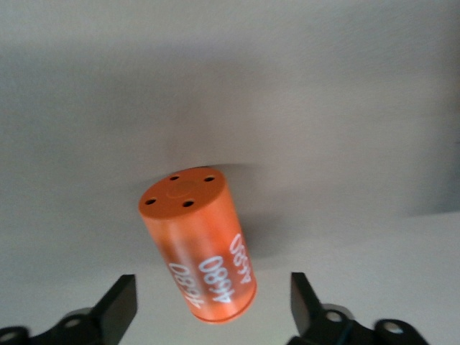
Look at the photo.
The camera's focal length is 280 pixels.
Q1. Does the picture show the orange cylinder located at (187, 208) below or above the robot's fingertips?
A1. Above.

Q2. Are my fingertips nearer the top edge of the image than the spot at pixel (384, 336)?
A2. Yes.

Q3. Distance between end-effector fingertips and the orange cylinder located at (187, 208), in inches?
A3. 2.4 in.

